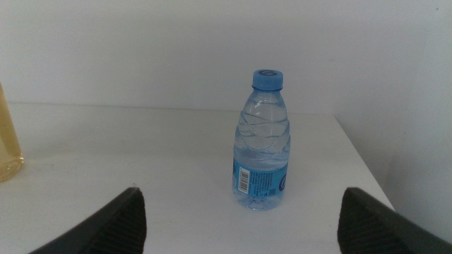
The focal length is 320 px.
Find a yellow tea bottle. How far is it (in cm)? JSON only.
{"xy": [11, 159], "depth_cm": 43.0}
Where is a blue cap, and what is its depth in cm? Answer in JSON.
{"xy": [267, 77], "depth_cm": 32.6}
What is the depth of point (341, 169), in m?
0.468
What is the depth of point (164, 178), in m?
0.432
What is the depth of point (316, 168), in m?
0.468
